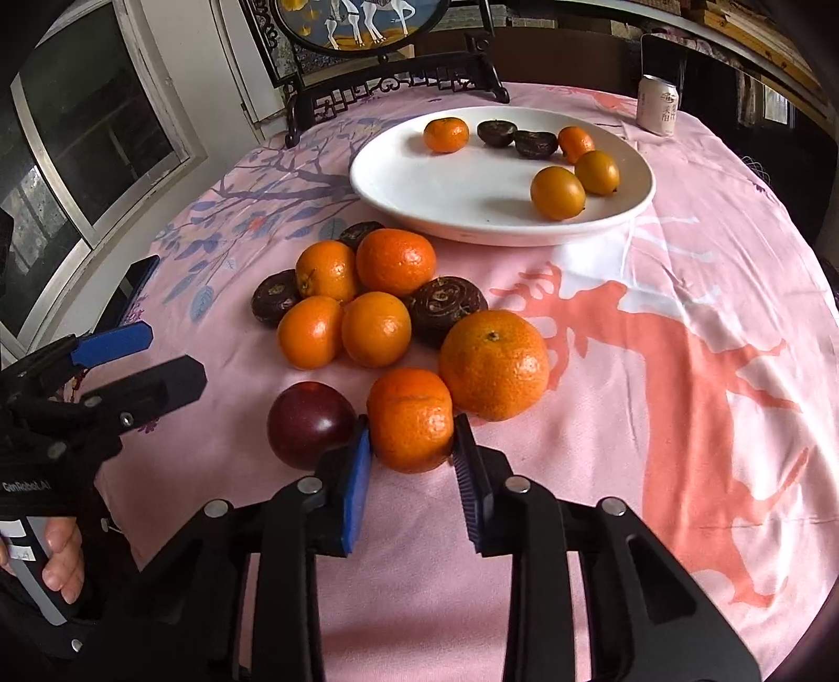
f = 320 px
From this photo, how wide is the small orange? In cm, please. Tell me briefly.
3.0 centimetres or so.
What is the distance between the camera and the dark red plum? In cm, please. Tell me briefly.
The dark red plum sits about 11.8 centimetres away.
Quick one: the white plate or the small orange, which is farther out from the camera? Tell me briefly.
The white plate is the more distant one.
